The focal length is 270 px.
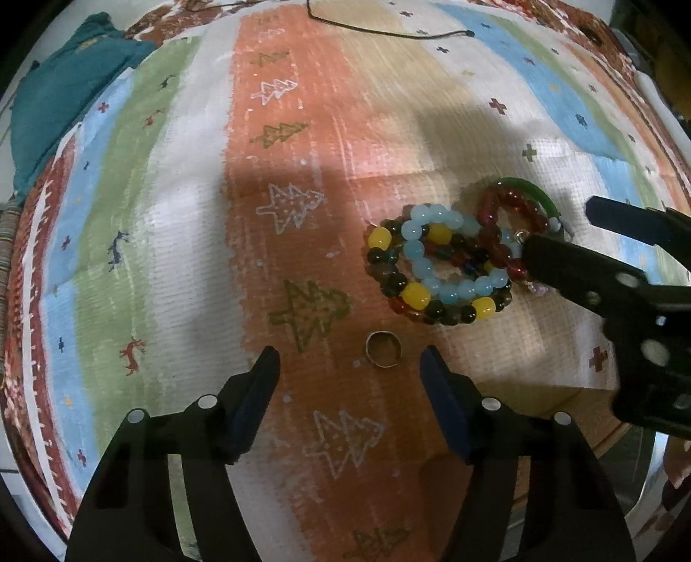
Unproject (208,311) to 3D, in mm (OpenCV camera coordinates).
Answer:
(-82, 15, 138)

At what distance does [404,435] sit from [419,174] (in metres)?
0.16

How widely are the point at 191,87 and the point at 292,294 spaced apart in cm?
26.3

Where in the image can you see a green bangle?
(533,192)

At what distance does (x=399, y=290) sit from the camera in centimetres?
13.3

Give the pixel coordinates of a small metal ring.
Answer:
(382, 349)

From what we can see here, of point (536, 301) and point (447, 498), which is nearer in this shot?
point (447, 498)

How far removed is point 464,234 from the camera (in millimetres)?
148

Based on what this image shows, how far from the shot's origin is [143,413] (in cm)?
6.2

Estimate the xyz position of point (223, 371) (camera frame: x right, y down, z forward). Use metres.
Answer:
(-0.071, 0.048, 0.130)

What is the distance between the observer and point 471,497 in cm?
4.3

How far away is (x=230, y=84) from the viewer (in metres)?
0.18

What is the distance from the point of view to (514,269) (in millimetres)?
125

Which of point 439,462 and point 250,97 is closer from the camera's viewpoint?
point 439,462

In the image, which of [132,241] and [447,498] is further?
[132,241]

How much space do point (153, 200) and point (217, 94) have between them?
12.3 cm

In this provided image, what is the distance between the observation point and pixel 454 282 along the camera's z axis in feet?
0.47

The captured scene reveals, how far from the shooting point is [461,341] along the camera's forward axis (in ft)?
0.45

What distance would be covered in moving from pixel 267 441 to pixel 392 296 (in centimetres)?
10.4
